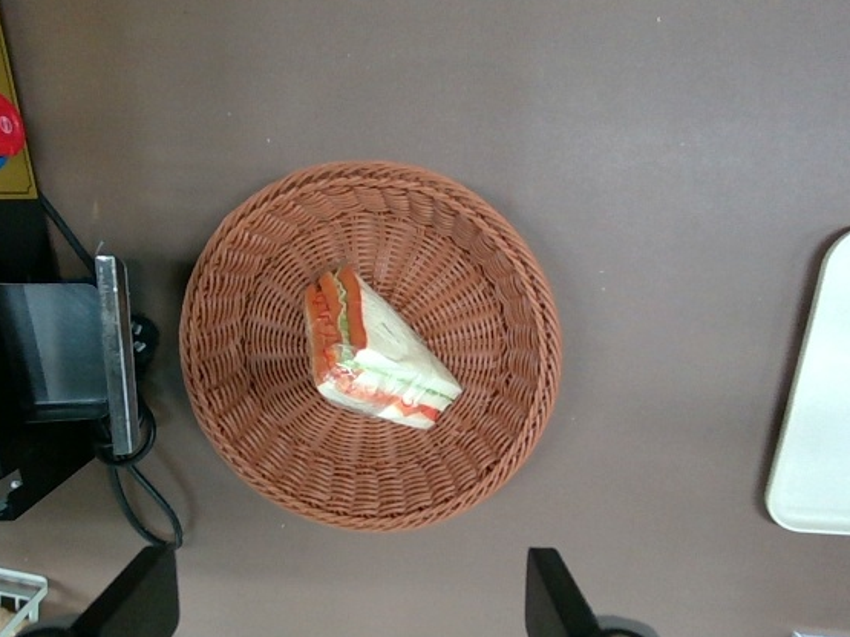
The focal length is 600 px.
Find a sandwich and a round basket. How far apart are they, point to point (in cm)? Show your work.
Sandwich: at (372, 352), depth ≈ 37.9 cm
Round basket: at (236, 251), depth ≈ 45.5 cm
Difference across the image ≈ 13.4 cm
Depth difference = 45.5 − 37.9 = 7.6 cm
Distance = √(difference across the image² + depth difference²) = √(13.4² + 7.6²) = 15.4 cm
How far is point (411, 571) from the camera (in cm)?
57.5
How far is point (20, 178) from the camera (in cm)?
46.4
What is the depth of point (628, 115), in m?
0.447
